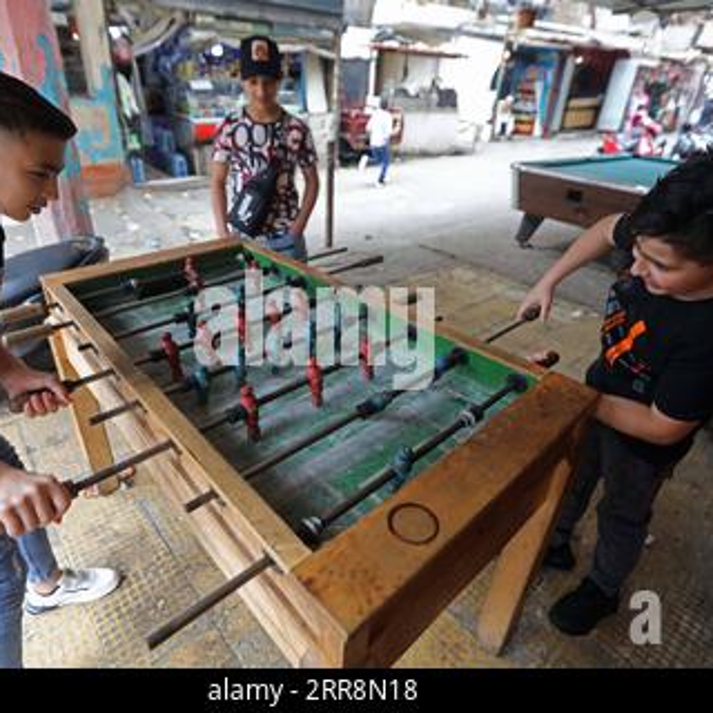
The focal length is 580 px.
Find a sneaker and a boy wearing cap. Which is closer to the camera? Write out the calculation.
Sneaker: at (72, 589), depth ≈ 166.1 cm
Boy wearing cap: at (266, 150), depth ≈ 238.6 cm
Comparison: 166.1 < 238.6
Closer: sneaker
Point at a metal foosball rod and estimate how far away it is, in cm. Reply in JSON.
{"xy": [181, 290], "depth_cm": 187.6}
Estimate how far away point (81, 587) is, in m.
1.673
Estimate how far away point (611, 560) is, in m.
1.561
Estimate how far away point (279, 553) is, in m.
0.942
